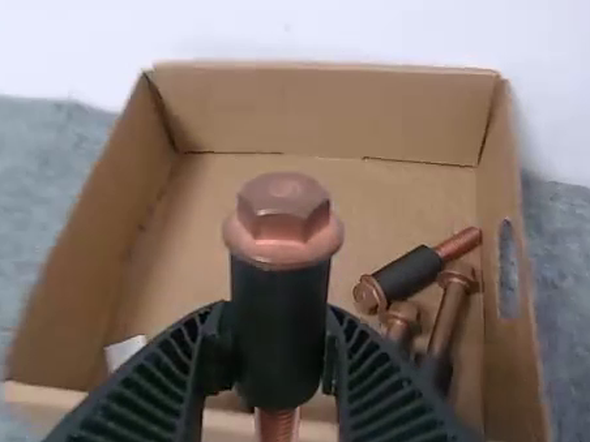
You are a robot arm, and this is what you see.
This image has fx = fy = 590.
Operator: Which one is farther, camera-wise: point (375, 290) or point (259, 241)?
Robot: point (375, 290)
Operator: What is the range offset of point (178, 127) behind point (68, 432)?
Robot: 276mm
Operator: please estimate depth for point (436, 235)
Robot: 330mm
